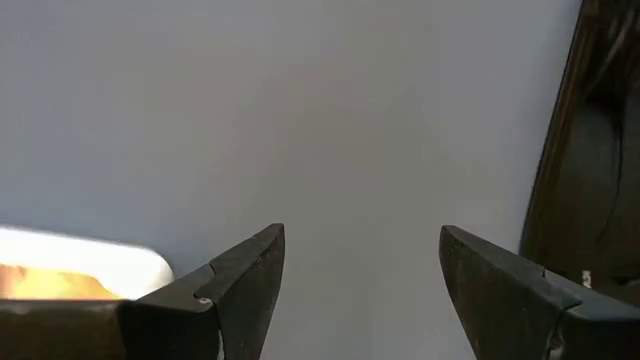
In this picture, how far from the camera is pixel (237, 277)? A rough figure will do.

about 69 mm

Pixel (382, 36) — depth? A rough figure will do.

about 246 mm

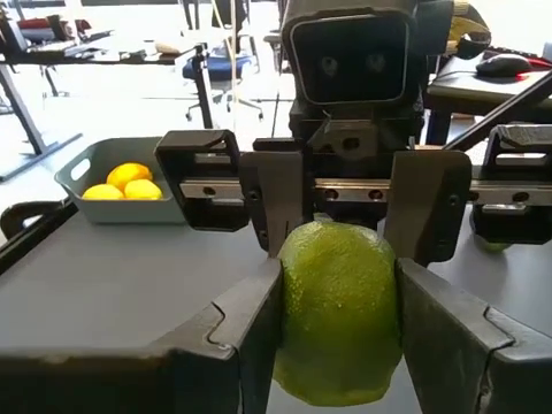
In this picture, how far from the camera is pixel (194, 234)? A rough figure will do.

about 519 mm

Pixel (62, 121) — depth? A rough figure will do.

about 3292 mm

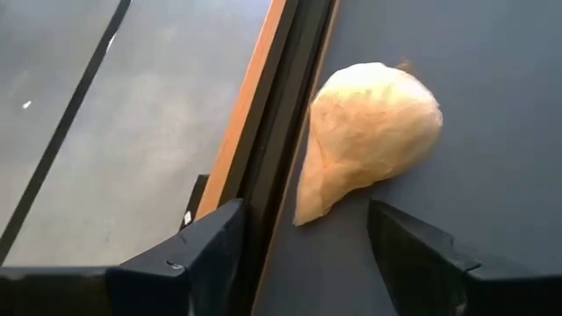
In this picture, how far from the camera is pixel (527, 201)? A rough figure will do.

about 105 mm

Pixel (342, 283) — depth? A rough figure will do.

about 107 mm

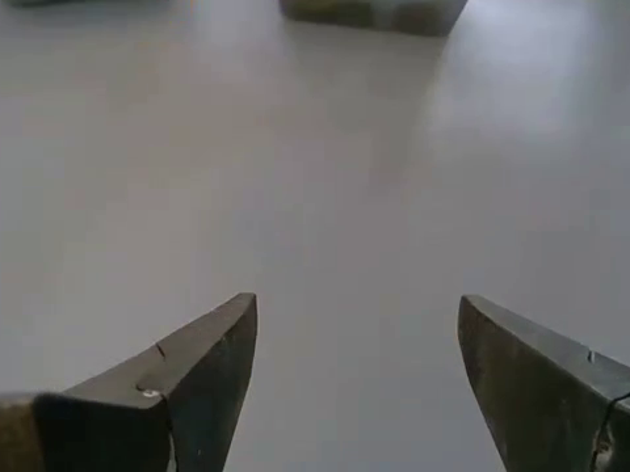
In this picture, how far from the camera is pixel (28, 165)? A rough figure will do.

about 347 mm

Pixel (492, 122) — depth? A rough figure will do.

about 381 mm

